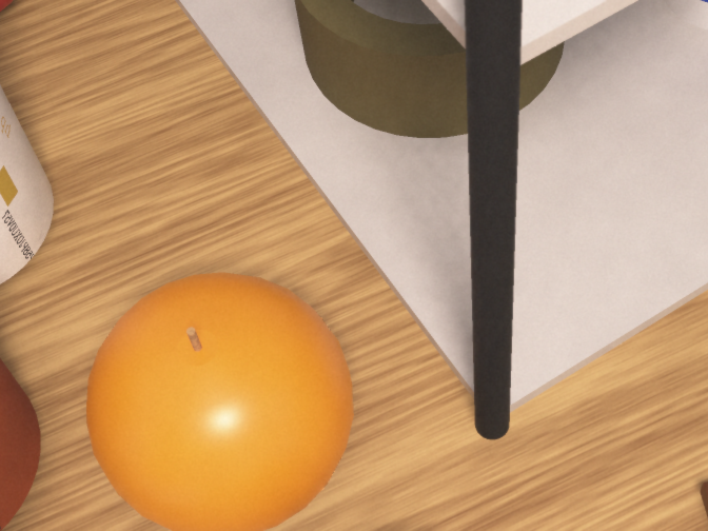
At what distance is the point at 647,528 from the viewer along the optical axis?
0.414 metres

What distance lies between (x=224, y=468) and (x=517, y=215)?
0.161m

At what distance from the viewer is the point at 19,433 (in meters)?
0.421

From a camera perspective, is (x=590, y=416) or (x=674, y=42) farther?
(x=674, y=42)

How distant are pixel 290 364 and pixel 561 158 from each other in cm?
16.0

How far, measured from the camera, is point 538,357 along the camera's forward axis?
44.2 cm

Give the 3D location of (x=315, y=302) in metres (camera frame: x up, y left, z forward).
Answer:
(-0.014, 0.014, 0.468)

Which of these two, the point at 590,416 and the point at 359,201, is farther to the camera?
the point at 359,201

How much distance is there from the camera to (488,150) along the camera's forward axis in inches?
11.58

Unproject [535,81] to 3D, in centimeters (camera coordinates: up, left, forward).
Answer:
(7.0, -6.9, 49.1)

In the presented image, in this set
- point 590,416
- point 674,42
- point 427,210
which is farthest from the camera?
point 674,42

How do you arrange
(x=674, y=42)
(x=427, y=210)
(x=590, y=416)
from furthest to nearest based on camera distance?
(x=674, y=42)
(x=427, y=210)
(x=590, y=416)

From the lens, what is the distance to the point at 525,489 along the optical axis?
0.424 metres

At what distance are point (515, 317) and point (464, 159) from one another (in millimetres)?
71

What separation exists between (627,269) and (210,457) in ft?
0.566

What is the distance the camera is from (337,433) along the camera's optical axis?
1.280 feet

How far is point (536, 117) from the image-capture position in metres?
0.495

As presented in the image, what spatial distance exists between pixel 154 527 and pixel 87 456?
0.036 metres

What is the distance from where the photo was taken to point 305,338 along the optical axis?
0.386 meters

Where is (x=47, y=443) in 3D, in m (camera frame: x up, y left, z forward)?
(-0.061, 0.106, 0.449)

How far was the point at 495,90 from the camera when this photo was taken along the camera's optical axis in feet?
0.903

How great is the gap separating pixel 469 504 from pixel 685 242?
0.408 feet
